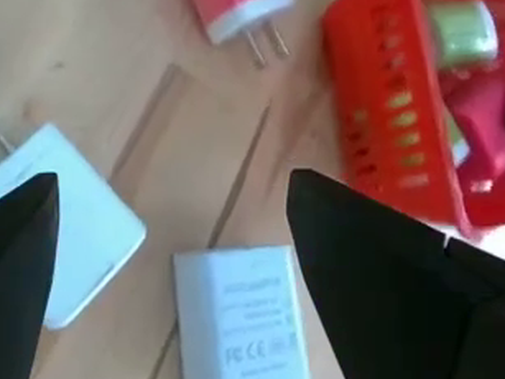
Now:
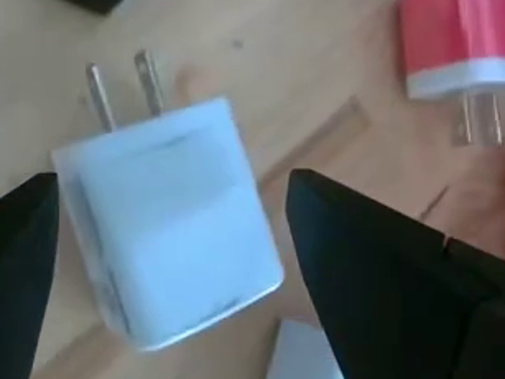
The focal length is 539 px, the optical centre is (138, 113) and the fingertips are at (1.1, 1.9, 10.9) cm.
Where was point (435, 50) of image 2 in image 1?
[215, 3]
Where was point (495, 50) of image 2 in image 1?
out of view
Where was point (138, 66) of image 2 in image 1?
out of view
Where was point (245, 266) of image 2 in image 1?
[112, 238]
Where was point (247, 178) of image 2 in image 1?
[91, 177]
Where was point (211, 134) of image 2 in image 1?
[51, 154]
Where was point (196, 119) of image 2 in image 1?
[35, 148]
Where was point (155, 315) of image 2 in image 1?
[54, 300]
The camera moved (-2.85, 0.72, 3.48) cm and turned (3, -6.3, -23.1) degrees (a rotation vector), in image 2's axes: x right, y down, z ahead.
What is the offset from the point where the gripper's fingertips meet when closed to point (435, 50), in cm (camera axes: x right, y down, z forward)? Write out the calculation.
Same point in image 1: (215, 3)
Lens distortion: small
Without the rotation = (215, 3) rotated by (-3, 6.3, 23.1) degrees = (307, 80)
Disparity in x = 307 - 435 = -128 px
Pixels from centre = 307 - 138 = 169 px
Depth = (focal length × move right - pixels from centre × move ahead) / disparity = (539 × (-2.85) - 169 × 3.48) / (-128) = (-1536.15 - 588.12) / (-128) = -2124.27 / (-128) = 16.6 cm
Right of the camera = (x - centre x) × depth / focal length = (435 - 138) × 16.6 / 539 = 9.1 cm
Down from the camera = (y - centre y) × depth / focal length = (50 - 113) × 16.6 / 539 = -1.9 cm
Offset = (right, down, depth) - fingertips = (9.1, -1.9, 16.6) - (1.1, 1.9, 10.9) = (8.0, -3.8, 5.7) cm
Between the fingers? no
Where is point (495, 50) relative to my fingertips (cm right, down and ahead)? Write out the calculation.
Same point in image 1: out of view, so can't triangulate
Estimated depth ≈ 14.9 cm
Right of the camera = (x - centre x) × depth / focal length = (495 - 138) × 14.9 / 539 = 9.9 cm
Down from the camera = (y - centre y) × depth / focal length = (50 - 113) × 14.9 / 539 = -1.7 cm
Offset = (right, down, depth) - fingertips = (9.9, -1.7, 14.9) - (1.1, 1.9, 10.9) = (8.8, -3.6, 4.0) cm
Between the fingers? no
